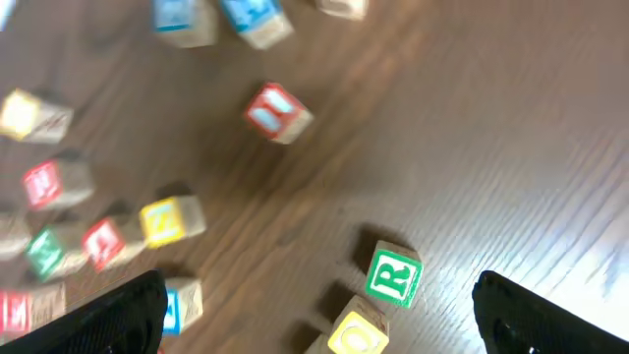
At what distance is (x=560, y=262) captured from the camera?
0.209 metres

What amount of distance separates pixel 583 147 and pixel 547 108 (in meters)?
0.033

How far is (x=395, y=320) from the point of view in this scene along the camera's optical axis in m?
0.229

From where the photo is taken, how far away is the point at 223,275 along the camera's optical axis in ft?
0.836

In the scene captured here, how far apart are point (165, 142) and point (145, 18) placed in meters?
0.111

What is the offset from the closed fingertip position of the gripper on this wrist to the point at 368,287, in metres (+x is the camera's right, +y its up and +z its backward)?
(0.034, -0.037, -0.108)

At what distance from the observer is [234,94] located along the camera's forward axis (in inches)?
10.09

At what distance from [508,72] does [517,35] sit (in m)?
0.026

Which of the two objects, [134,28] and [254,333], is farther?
[134,28]

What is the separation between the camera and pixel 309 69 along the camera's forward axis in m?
0.244

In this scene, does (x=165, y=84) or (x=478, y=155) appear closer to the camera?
(x=478, y=155)

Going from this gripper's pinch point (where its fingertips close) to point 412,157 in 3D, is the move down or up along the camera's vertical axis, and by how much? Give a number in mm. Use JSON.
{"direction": "up", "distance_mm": 48}

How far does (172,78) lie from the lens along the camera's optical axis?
0.268 meters

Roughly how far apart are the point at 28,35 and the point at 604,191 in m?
0.491

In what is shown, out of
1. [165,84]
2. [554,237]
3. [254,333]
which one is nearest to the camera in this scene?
[554,237]

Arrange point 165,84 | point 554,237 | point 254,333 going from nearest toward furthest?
point 554,237 → point 254,333 → point 165,84

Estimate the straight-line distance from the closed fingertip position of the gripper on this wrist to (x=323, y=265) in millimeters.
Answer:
148

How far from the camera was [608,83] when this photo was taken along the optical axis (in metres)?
0.205

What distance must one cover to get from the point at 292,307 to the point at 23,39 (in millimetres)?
352

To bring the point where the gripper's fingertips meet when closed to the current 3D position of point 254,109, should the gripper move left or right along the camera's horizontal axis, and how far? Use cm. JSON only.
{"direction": "left", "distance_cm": 4.2}

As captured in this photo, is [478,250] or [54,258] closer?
[478,250]

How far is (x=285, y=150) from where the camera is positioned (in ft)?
0.810

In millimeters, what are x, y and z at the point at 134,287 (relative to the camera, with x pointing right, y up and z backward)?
(-47, -28, -81)

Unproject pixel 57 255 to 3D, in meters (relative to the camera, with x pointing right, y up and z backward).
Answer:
(-0.207, -0.062, -0.252)

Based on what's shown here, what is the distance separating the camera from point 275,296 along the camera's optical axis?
0.246 m

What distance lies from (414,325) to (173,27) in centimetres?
27.9

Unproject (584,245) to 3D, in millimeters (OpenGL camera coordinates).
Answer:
(174, -44, -206)
